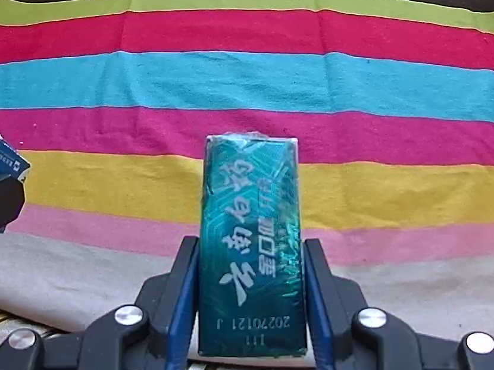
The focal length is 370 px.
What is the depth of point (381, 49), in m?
0.296
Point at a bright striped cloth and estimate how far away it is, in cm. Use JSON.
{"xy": [456, 51], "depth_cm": 29.8}
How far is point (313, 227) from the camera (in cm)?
20.6
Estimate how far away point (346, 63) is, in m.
0.282
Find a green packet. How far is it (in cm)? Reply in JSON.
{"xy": [252, 312], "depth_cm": 9.5}
